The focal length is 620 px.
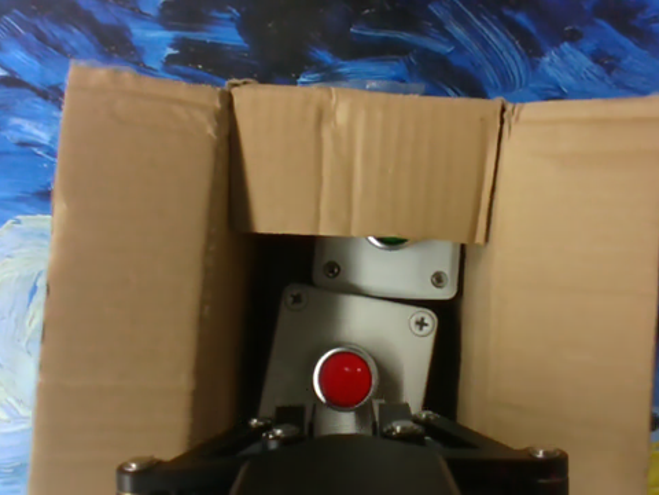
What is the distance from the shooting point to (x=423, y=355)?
28.1cm

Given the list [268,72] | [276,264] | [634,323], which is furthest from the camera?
[268,72]

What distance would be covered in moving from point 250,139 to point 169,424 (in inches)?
4.33

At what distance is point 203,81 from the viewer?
0.382 m

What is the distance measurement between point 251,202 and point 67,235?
2.65 inches

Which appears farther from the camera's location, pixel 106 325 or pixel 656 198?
pixel 106 325

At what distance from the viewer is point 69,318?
0.220 meters

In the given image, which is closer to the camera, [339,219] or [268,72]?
[339,219]

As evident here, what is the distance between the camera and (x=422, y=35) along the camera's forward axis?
0.373 meters

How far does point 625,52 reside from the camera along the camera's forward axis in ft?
1.188

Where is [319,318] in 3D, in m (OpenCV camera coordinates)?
(-0.005, 0.033, 0.286)

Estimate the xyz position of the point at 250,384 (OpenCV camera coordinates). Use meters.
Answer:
(-0.041, 0.070, 0.323)

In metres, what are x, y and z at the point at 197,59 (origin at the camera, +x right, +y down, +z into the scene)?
(-0.081, -0.115, 0.383)

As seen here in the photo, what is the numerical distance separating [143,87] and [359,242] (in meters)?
0.119

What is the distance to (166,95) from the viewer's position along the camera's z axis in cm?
22.9

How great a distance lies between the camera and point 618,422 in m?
0.199

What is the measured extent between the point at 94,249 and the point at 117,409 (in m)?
0.057

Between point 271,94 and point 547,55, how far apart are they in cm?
20.5

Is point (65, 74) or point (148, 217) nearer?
point (148, 217)

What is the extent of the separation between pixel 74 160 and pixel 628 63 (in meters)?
0.310

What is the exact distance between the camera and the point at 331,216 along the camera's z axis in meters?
0.248

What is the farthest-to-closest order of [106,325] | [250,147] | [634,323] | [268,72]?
1. [268,72]
2. [250,147]
3. [106,325]
4. [634,323]

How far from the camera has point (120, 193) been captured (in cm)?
22.4
